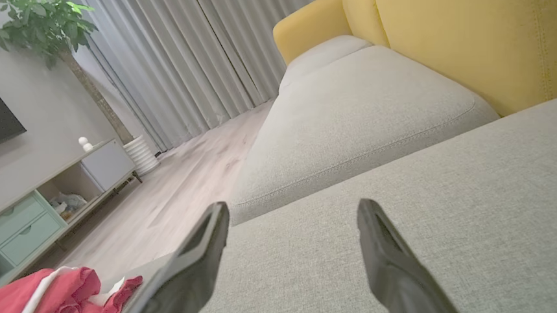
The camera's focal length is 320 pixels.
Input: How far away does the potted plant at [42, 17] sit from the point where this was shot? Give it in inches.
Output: Approximately 112.2 inches.
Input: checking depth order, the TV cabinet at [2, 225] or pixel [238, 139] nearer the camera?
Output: The TV cabinet at [2, 225] is closer.
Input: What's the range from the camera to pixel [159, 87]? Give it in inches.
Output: 151.9 inches.
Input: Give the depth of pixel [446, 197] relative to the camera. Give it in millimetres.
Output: The camera is 295 millimetres from pixel [446, 197].
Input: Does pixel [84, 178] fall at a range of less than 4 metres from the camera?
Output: Yes.
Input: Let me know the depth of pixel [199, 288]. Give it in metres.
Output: That's 0.080 metres.
